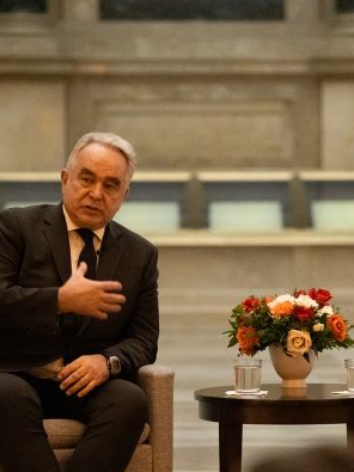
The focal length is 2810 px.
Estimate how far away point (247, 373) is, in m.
8.82
